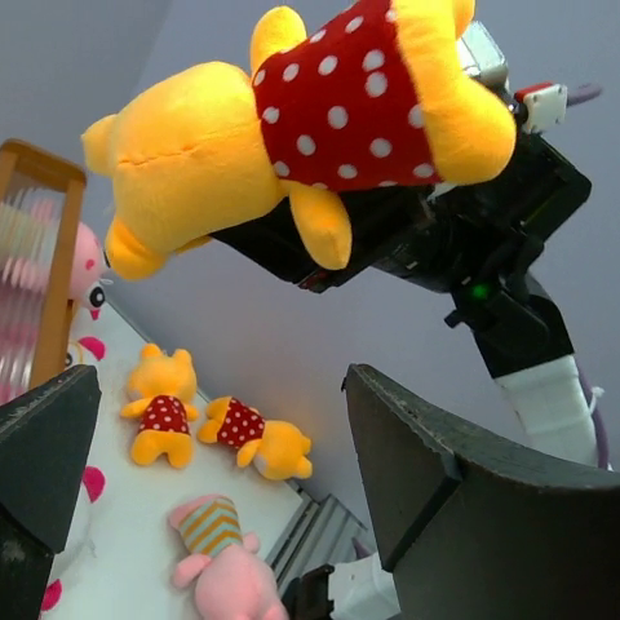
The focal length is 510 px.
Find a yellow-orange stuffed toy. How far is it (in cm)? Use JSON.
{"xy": [364, 103], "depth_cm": 20.5}
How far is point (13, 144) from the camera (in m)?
0.61
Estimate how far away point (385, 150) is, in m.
0.21
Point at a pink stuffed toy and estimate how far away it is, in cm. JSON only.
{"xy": [235, 588], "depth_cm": 60.4}
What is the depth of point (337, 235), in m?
0.25
